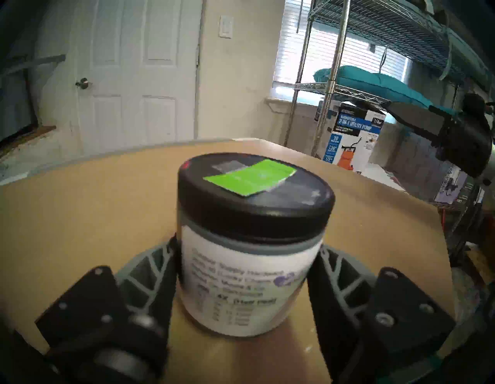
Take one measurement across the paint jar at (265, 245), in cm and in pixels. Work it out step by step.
Actual span ≈ 6.0 cm
Edges: (180, 243), (319, 247)
Span in the image = sqrt((319 - 180)^2 + (247 - 243)^2) = 139 px
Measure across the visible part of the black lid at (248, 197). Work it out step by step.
Actual span ≈ 6.1 cm
Edges: (178, 183), (329, 214)
Span in the image = sqrt((329 - 178)^2 + (214 - 183)^2) = 154 px
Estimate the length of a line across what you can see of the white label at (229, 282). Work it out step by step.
Actual span ≈ 5.5 cm
Edges: (183, 277), (298, 290)
Span in the image = sqrt((298 - 183)^2 + (290 - 277)^2) = 116 px
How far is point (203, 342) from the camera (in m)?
0.092
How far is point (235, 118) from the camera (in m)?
1.088
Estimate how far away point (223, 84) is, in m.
1.000
